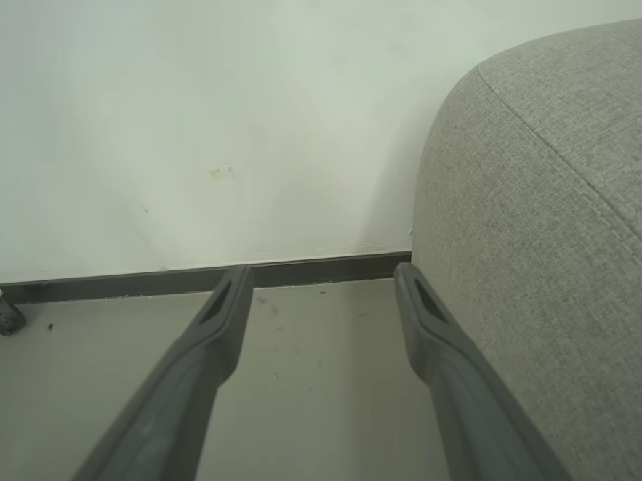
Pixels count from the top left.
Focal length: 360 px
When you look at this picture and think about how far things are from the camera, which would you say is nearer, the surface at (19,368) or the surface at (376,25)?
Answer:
the surface at (376,25)
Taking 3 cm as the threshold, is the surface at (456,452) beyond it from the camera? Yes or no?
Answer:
yes
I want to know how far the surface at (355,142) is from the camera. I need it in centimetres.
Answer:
~43.1 cm
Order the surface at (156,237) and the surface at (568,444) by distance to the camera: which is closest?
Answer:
the surface at (568,444)
